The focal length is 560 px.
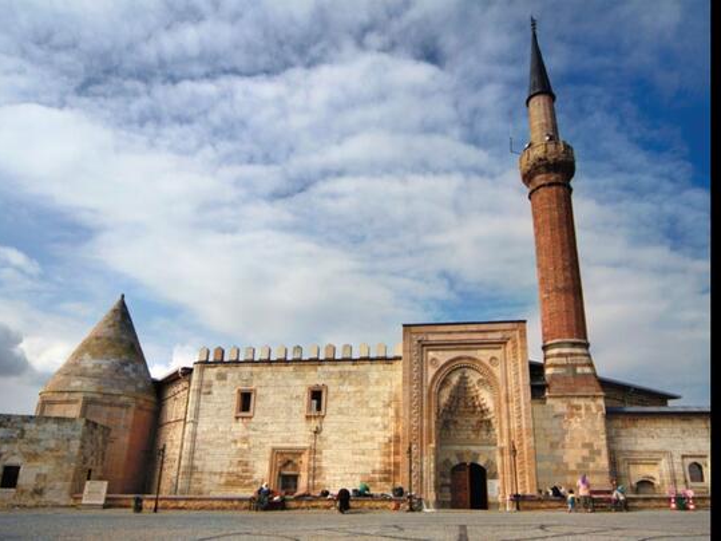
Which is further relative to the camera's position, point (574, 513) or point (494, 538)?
point (574, 513)

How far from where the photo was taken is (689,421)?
16504mm

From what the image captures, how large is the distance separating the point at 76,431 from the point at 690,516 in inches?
636

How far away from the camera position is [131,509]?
14.1 metres

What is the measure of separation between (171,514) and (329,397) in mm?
7660

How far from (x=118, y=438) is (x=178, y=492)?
129 inches

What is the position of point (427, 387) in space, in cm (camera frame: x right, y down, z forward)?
(216, 378, 1801)

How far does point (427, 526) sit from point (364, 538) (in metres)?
2.44

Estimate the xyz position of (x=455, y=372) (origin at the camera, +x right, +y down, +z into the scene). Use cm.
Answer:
(311, 336, 1829)

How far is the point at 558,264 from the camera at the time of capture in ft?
61.0

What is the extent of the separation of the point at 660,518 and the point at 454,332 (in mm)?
8732

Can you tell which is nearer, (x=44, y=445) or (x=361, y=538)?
(x=361, y=538)

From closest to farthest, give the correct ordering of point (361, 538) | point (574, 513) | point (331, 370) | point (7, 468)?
1. point (361, 538)
2. point (574, 513)
3. point (7, 468)
4. point (331, 370)

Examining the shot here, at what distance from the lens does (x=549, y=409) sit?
1678cm

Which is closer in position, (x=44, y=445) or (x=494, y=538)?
(x=494, y=538)

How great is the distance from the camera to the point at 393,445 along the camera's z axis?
17.9 m

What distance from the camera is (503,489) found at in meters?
16.5

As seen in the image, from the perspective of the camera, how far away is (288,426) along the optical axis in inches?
739

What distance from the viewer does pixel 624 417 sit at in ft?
54.8

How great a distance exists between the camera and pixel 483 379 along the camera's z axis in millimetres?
18043

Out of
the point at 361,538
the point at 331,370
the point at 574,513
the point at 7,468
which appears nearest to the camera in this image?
the point at 361,538

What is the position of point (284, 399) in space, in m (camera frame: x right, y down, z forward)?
(-2.63, 4.45, 19.14)

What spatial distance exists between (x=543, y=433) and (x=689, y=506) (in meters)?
3.91
